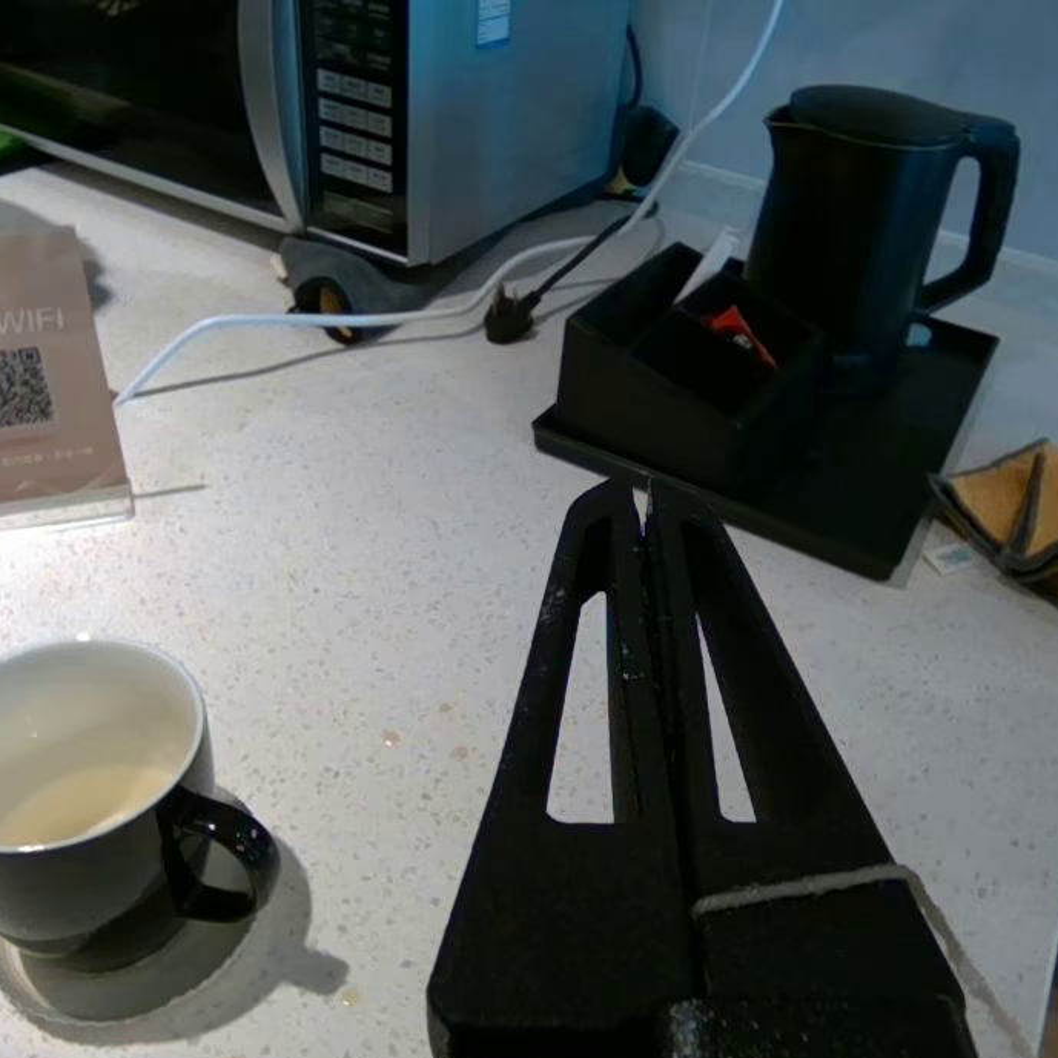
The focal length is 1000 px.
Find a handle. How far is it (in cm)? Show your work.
Position in the image: (992, 135)
Opposite edges: (951, 302), (1004, 120)
Span in pixels = sqrt((1004 - 951)^2 + (302 - 120)^2) = 190 px
Physical span ≈ 12.9 cm
Depth = focal length * physical span / span in pixels = 1000 * 12.9 / 190 = 67.9 cm
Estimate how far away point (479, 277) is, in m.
0.792
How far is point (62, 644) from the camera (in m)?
0.346
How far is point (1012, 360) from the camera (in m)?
0.774
